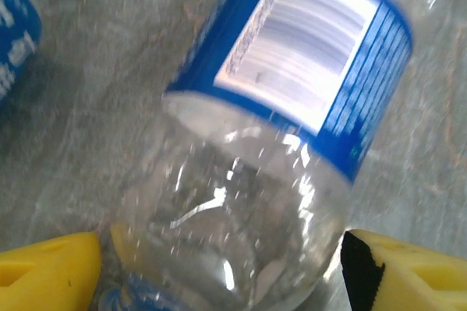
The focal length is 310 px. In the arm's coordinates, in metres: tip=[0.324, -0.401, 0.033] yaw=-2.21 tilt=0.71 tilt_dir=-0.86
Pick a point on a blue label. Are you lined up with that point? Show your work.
Blue label: at (3, 18)
Where the gripper would land if lowered vertically: (210, 242)
Error right in the image ≈ -0.055 m
Error up in the image ≈ 0.056 m
Image right, in the arm's axes = (cos(yaw), sin(yaw)) = (cos(-2.21), sin(-2.21)) = (-0.597, -0.803)
Image up, in the arm's axes = (-sin(yaw), cos(yaw)) = (0.803, -0.597)
Move = error right * image right + error up * image up = -0.055 * (-0.597, -0.803) + 0.056 * (0.803, -0.597) = (0.078, 0.011) m
Goal = tip + move = (0.324, -0.401) + (0.078, 0.011) = (0.402, -0.390) m
Length of the move = sqrt(0.078^2 + 0.011^2) = 0.079 m
Lined up (within 0.02 m)? 0.079 >= 0.02, so no
